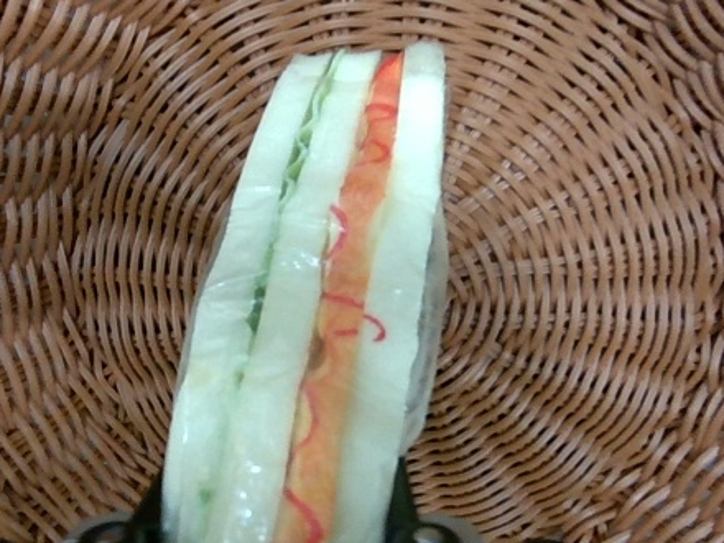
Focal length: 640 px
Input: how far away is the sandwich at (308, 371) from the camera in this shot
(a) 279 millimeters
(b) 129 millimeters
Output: b
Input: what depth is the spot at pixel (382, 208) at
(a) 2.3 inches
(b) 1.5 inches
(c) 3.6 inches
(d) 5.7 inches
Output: d
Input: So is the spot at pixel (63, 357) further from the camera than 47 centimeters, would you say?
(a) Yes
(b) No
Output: b
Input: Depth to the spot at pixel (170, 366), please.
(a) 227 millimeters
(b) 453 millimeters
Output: a
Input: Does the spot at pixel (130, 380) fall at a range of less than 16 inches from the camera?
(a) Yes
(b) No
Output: a
